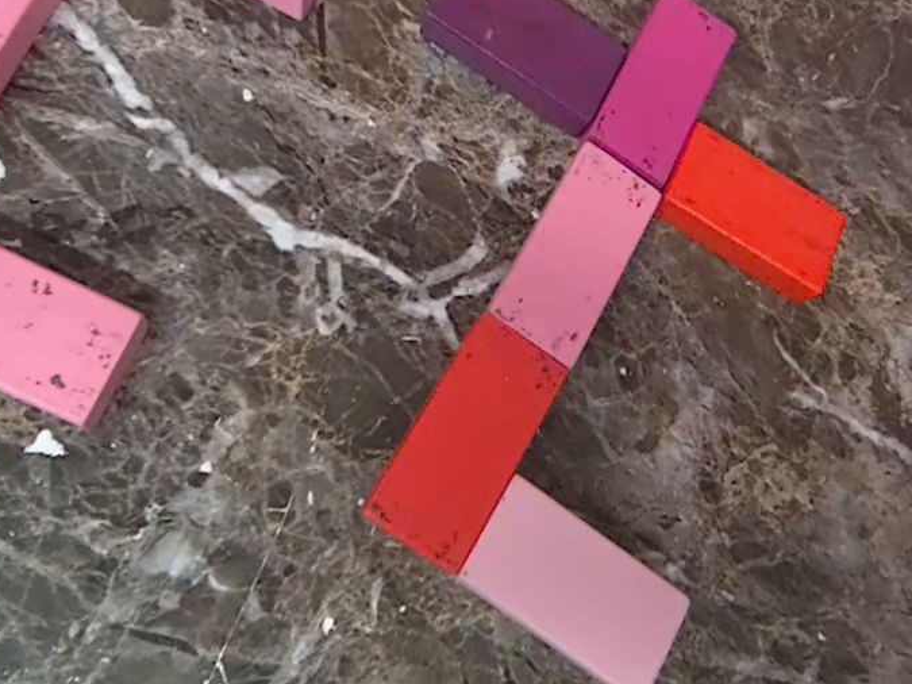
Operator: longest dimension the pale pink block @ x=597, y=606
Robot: 6.0 centimetres.
